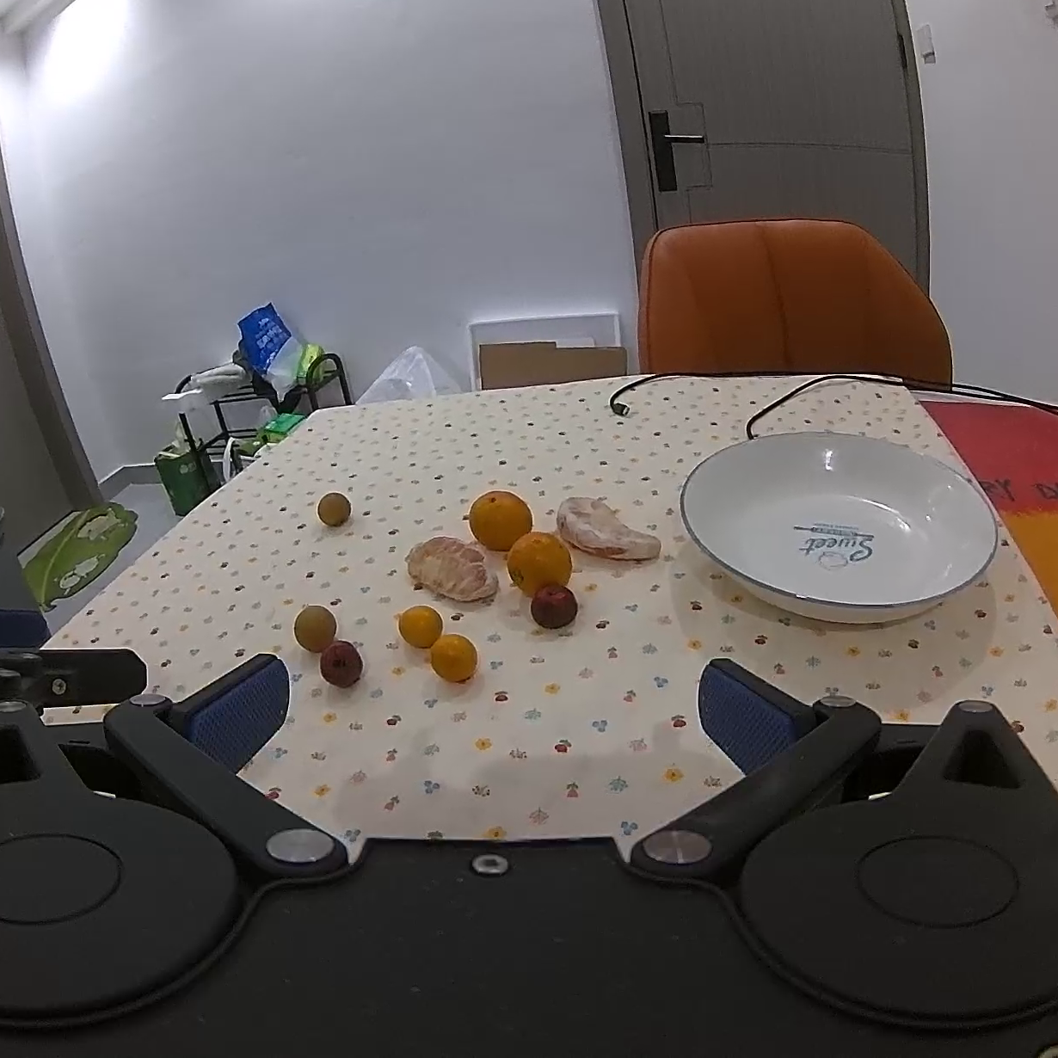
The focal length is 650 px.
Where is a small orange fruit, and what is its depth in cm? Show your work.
Position in the image: (498, 519)
Opposite edges: (476, 539), (521, 499)
Size in pixels = √((521 - 476)² + (539 - 499)²) = 60 px
Actual size ≈ 4.0 cm
Distance from the camera = focal length · actual size / size in pixels = 650 · 4.0 / 60 = 43.3 cm
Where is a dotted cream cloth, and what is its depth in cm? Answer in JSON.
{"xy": [575, 734], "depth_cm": 28.6}
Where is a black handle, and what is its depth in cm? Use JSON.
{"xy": [661, 132], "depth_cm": 149.1}
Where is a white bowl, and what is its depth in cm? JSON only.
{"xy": [838, 527], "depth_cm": 38.2}
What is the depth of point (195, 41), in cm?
160.8
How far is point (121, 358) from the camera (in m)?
2.36
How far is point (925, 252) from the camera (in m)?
1.41
